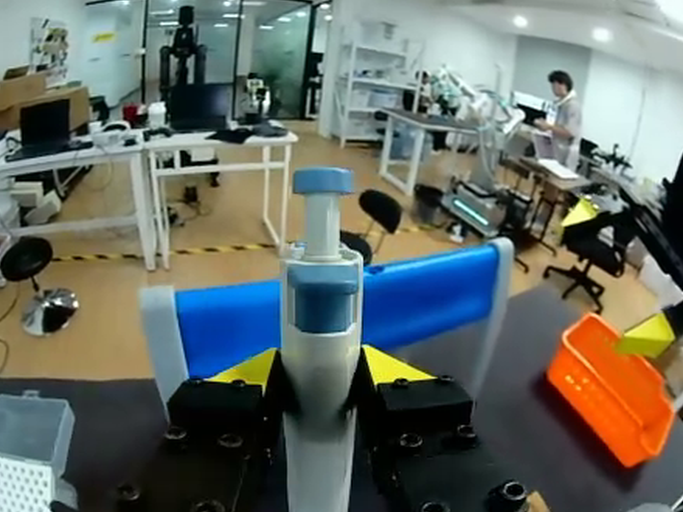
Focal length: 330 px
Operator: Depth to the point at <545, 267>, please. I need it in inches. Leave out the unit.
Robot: 91.9
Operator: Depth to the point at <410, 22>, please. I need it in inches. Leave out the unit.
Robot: 157.6
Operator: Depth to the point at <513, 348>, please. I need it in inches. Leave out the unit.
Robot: 21.0
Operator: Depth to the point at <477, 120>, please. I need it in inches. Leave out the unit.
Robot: 96.0
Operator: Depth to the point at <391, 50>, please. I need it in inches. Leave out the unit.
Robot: 162.0
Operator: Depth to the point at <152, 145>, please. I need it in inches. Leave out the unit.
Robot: 51.8
